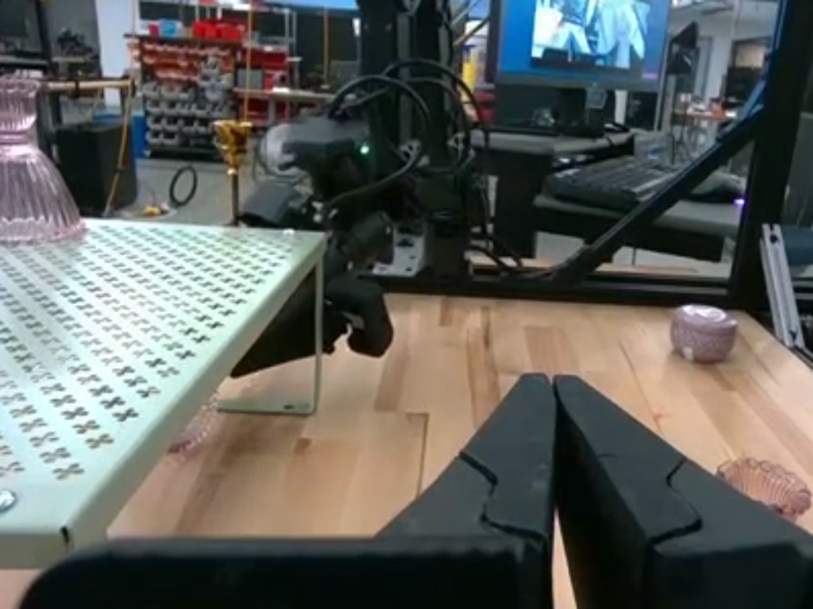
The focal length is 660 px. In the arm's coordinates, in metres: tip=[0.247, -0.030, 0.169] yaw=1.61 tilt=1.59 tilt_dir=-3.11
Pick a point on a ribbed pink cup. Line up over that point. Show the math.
Ribbed pink cup: at (13, 208)
Where the gripper would land: below the image
Error right in the image: about -0.257 m
Error up in the image: about 0.236 m
Image right, in the arm's axes = (cos(yaw), sin(yaw)) = (cos(1.61), sin(1.61)) = (-0.039, 0.999)
Image up, in the arm's axes = (-sin(yaw), cos(yaw)) = (-0.999, -0.039)
Move = error right * image right + error up * image up = -0.257 * (-0.039, 0.999) + 0.236 * (-0.999, -0.039) = (-0.226, -0.266) m
Goal = tip + move = (0.247, -0.030) + (-0.226, -0.266) = (0.021, -0.296) m
Length of the move = sqrt((-0.226)^2 + (-0.266)^2) = 0.349 m
Lined up before moving (within 0.02 m)? 0.349 >= 0.02, so no
